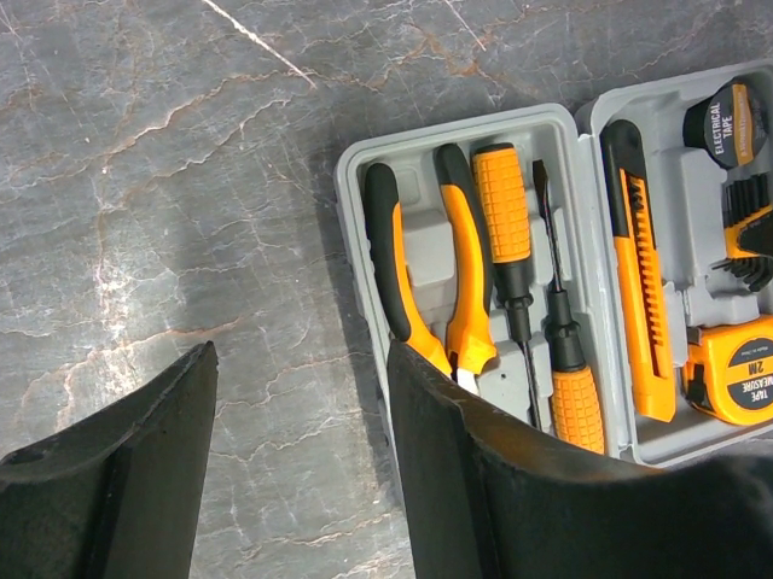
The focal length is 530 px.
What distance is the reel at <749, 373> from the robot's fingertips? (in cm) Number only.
27.8
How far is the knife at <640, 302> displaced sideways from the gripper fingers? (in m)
0.172 to the right
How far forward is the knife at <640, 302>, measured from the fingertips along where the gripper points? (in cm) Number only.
8.3
